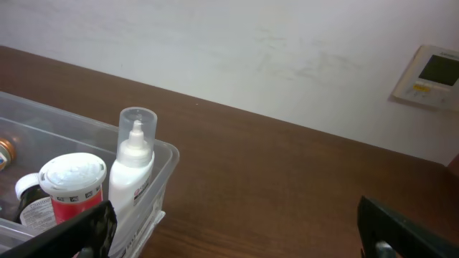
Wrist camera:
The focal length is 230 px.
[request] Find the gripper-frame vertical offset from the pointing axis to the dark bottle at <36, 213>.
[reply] 9.0 cm down.
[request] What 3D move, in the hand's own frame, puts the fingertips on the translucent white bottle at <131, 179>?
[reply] 7.8 cm to the left, 4.4 cm down and 8.0 cm forward.
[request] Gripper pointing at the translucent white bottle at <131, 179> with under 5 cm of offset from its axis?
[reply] No.
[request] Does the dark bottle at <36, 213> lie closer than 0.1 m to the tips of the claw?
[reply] No.
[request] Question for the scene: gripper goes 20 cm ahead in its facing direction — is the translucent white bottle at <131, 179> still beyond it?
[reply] No.
